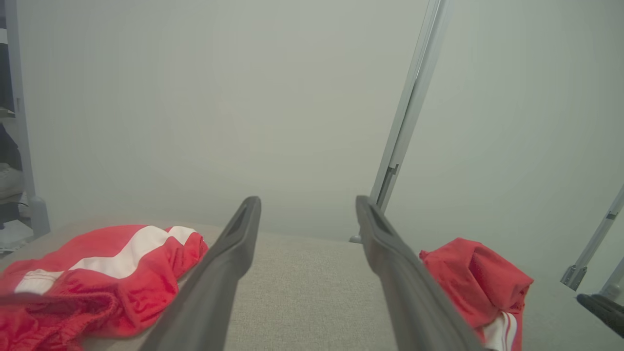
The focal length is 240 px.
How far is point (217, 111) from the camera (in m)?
0.617
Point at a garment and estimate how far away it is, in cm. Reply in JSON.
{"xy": [484, 284], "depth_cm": 28.4}
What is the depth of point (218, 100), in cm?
60.8
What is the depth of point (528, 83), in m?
0.703
